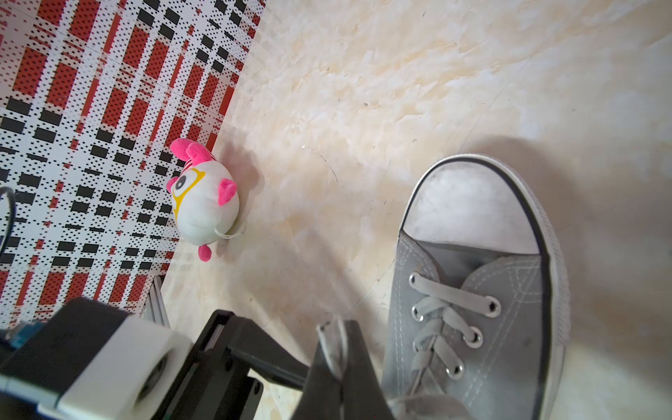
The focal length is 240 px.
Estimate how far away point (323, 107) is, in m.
0.30
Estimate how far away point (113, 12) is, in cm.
42.3
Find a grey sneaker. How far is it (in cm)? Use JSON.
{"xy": [479, 334], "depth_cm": 11.6}
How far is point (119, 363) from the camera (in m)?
0.09
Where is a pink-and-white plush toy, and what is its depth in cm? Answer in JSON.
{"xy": [204, 190], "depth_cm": 33.0}
